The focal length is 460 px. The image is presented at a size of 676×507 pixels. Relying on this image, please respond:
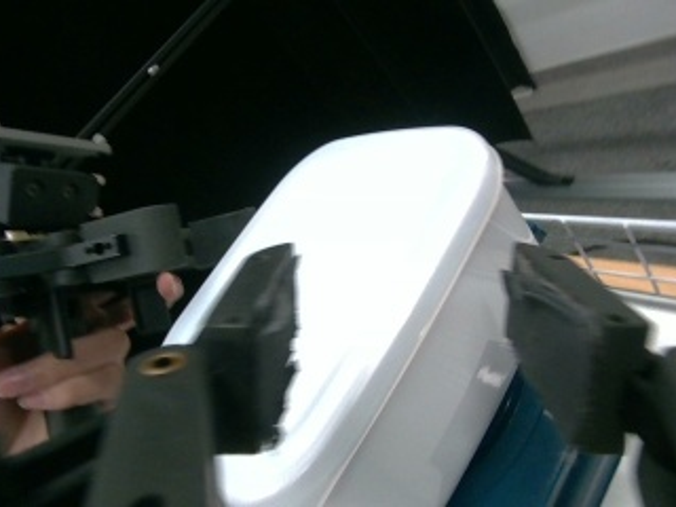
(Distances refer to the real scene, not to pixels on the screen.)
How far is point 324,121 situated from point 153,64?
503 millimetres

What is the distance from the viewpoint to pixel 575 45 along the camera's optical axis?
1.75m

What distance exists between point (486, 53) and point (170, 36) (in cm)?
80.7

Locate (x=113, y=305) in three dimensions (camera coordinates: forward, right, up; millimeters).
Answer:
(250, -119, -27)

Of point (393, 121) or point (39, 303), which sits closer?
point (39, 303)

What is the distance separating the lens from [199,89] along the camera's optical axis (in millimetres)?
1197

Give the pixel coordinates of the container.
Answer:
(393,317)

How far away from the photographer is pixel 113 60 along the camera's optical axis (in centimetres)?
109.8

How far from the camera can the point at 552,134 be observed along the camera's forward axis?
1729 mm

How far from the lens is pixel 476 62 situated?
4.026ft

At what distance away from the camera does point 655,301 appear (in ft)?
0.66

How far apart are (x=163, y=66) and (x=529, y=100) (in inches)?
59.66

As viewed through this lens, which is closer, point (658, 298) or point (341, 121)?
point (658, 298)

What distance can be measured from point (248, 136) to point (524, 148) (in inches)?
43.64

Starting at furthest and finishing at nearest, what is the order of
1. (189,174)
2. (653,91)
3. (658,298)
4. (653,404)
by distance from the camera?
(653,91) → (189,174) → (658,298) → (653,404)

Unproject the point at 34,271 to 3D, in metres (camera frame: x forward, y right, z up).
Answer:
(0.177, -0.112, -0.007)

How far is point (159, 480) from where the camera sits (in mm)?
49

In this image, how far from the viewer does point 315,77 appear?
4.544 feet
